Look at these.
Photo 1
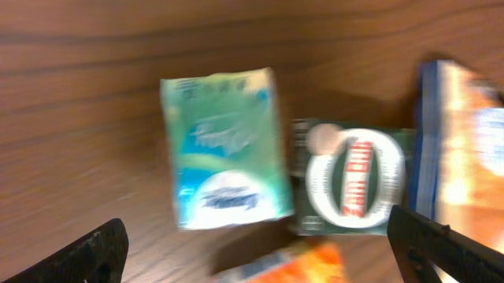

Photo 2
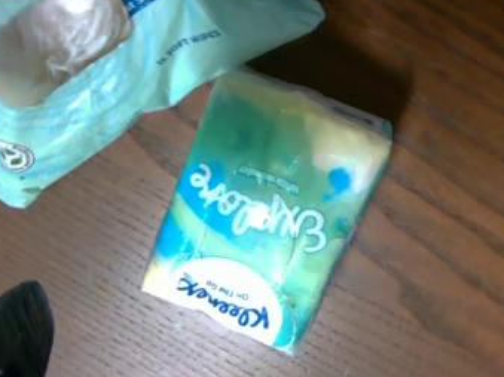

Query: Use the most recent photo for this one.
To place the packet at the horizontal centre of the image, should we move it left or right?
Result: Right.
